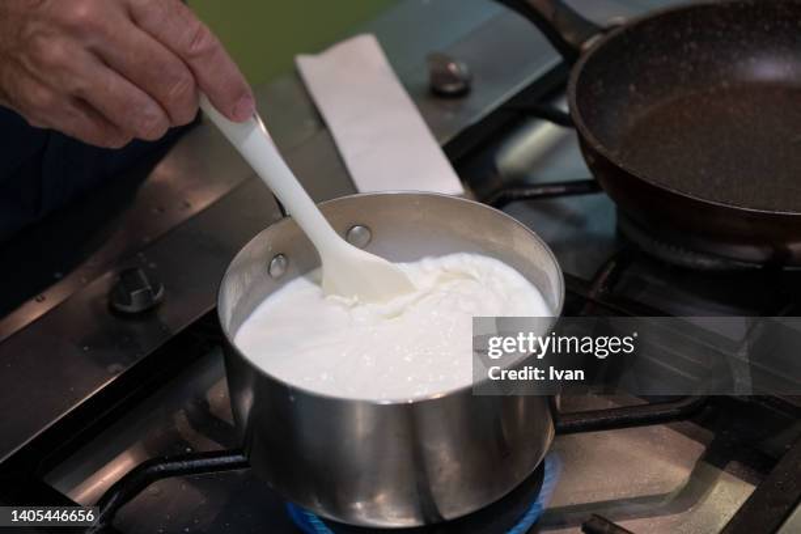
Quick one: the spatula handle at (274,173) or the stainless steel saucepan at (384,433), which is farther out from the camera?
the spatula handle
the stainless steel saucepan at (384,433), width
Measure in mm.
About 152 millimetres.
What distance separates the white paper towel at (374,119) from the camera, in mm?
That's 1023 millimetres.
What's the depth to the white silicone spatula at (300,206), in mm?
783 millimetres, roughly.
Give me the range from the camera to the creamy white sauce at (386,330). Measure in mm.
Its depth is about 779 millimetres.
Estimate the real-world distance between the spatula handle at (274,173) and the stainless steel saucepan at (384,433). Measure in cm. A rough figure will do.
Just about 17 centimetres.
